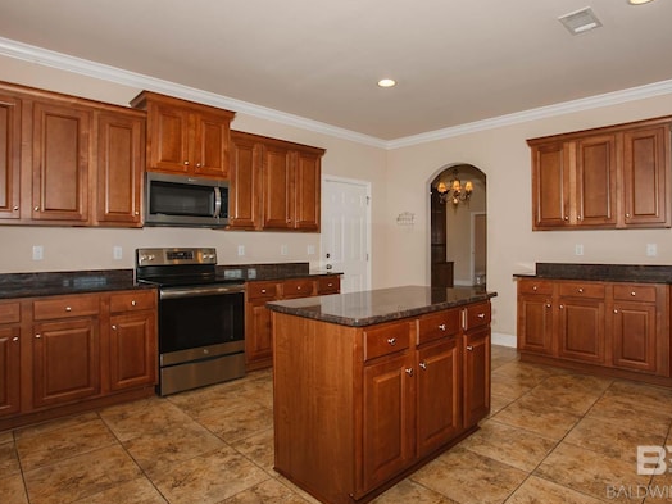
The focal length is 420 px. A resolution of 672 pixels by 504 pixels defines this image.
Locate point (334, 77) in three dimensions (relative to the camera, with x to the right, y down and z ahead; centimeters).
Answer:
(-1, -163, 389)

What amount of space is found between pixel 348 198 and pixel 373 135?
0.99 m

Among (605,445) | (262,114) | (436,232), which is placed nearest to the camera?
(605,445)

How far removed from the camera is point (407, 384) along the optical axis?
2178mm

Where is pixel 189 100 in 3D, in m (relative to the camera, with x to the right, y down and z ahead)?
(-1.43, -1.48, 4.16)

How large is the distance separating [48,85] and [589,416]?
499 centimetres

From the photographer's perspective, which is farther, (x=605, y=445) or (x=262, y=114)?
(x=262, y=114)

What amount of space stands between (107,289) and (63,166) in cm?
100

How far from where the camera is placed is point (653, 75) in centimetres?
367

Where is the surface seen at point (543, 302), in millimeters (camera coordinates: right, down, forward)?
(2146, 515, 4286)

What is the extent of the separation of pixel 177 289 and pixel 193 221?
0.65 metres

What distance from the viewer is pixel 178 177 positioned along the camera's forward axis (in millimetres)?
3822

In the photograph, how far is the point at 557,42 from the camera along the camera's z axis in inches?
122

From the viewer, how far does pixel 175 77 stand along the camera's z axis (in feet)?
13.1

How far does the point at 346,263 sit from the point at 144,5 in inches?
150

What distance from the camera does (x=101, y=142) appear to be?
3.48 m

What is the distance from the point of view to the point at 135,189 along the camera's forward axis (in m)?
3.65

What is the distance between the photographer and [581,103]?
4377mm

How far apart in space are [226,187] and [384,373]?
107 inches

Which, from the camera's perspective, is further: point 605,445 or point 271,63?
point 271,63

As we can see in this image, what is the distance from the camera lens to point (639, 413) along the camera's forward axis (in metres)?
3.11

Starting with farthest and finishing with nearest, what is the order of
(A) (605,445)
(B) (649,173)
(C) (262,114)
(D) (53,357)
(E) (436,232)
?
(E) (436,232) → (C) (262,114) → (B) (649,173) → (D) (53,357) → (A) (605,445)

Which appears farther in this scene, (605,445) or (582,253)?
(582,253)
